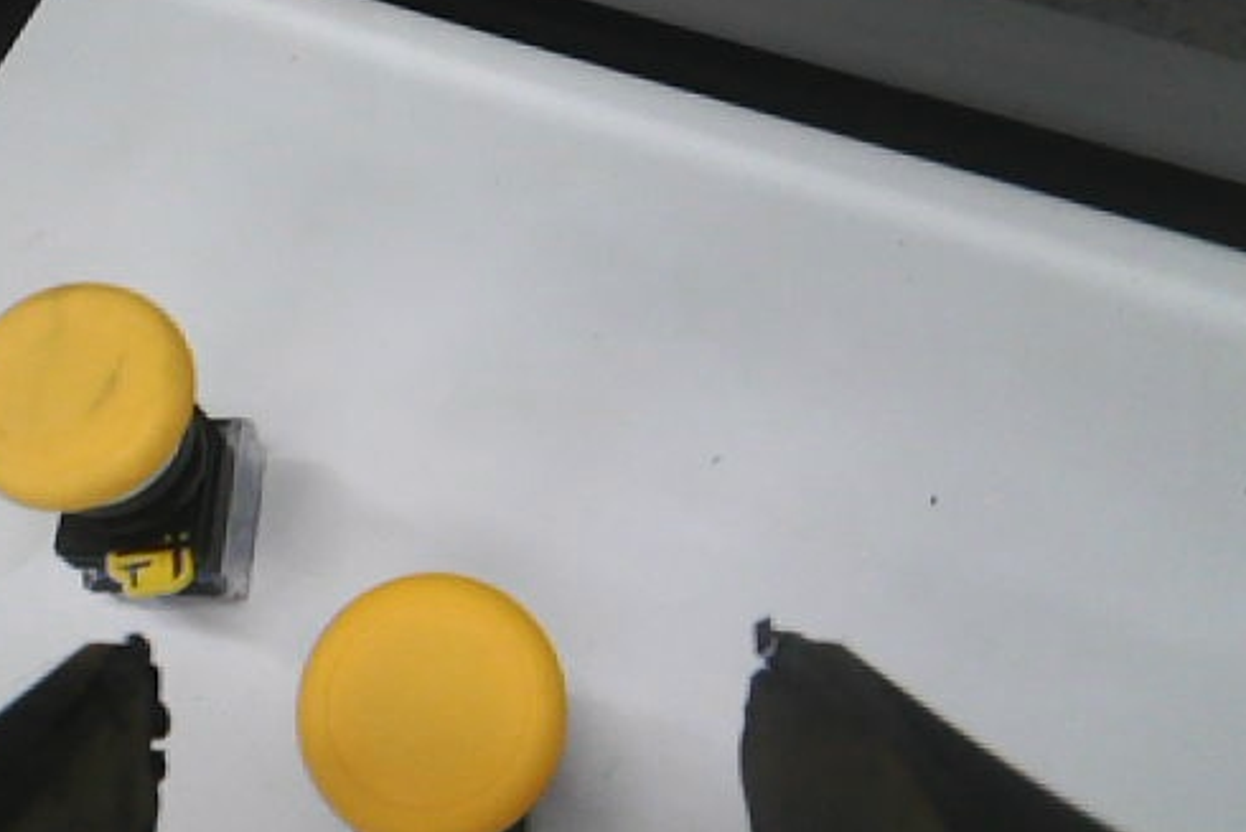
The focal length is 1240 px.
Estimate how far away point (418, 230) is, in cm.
28.8
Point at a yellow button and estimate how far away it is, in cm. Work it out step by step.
Position in the image: (436, 700)
Opposite edges: (298, 714), (565, 714)
Apparent size = 565 - 298 = 267 px
True size ~ 3.7 cm
Depth = focal length * true size / apparent size = 1240 * 3.7 / 267 = 17.2 cm
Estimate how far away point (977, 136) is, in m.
0.284
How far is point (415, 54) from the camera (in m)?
0.306
